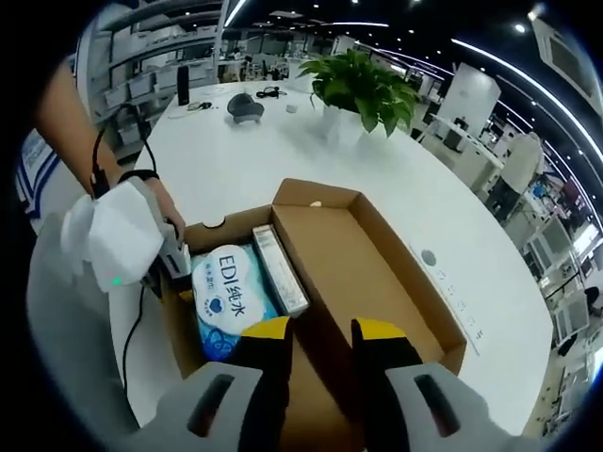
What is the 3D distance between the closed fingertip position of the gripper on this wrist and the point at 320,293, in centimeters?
5.5

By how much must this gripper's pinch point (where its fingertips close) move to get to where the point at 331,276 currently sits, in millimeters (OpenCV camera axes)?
(4, -6, 79)

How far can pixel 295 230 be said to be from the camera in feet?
0.75

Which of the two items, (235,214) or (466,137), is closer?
(235,214)

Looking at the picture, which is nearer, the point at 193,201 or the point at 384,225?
the point at 384,225

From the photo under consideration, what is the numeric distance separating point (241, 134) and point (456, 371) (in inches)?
28.09

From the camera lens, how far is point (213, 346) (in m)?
0.16

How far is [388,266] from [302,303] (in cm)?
15.1

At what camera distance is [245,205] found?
0.35 meters

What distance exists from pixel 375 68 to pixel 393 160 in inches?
12.60

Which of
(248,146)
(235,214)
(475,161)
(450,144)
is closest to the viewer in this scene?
(235,214)

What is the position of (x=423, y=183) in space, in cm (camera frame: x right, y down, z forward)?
(34.7, -15.2, 56.9)

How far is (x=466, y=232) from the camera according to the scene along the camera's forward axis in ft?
1.52

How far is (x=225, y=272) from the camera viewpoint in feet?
0.66

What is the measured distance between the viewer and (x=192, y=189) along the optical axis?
349mm

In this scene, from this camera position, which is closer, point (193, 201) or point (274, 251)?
point (274, 251)

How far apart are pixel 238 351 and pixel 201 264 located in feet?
0.57

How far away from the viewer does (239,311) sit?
0.587ft

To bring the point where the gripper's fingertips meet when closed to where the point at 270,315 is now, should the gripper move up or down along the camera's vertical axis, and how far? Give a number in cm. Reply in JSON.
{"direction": "down", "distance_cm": 3.5}

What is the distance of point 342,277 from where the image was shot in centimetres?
21.4

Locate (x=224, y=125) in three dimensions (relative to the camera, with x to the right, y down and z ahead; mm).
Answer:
(-313, -354, 555)

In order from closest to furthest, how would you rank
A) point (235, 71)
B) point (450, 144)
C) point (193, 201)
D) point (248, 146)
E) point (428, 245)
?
point (193, 201)
point (428, 245)
point (248, 146)
point (450, 144)
point (235, 71)

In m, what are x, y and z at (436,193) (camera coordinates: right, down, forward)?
(0.387, -0.118, 0.553)

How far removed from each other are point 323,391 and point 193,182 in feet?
1.46

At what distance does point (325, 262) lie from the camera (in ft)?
0.71

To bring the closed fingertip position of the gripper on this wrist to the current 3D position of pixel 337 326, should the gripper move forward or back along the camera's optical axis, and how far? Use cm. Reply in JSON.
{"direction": "forward", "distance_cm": 3.6}

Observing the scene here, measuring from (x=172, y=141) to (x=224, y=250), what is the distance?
1.675 feet
